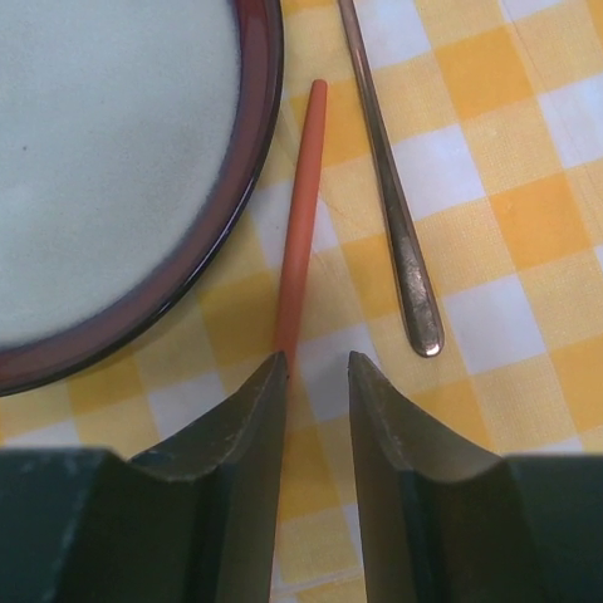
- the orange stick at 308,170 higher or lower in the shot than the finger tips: higher
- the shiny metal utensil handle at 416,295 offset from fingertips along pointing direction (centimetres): 1.7
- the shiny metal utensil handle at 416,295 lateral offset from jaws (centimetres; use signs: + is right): 3.0
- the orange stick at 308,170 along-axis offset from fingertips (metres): 0.050
